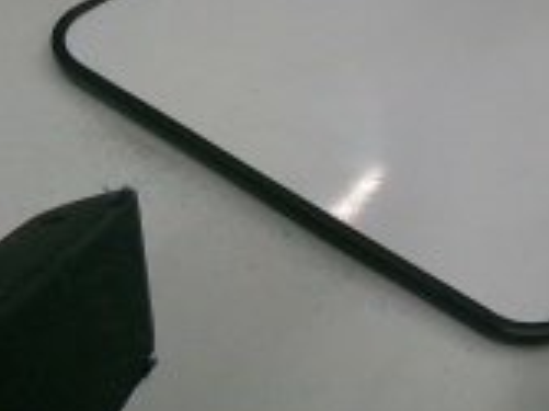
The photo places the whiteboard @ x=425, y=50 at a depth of 8.3in.
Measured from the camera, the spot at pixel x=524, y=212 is 6.8in away.
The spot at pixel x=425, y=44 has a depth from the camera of 8.3in.
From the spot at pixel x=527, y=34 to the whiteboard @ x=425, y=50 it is 1.4in.
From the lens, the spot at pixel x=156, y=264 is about 6.6in away.
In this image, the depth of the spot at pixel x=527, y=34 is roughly 8.5in.
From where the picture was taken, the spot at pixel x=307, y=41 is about 8.3in away.
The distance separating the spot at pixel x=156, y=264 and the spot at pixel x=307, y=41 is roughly 3.3in.
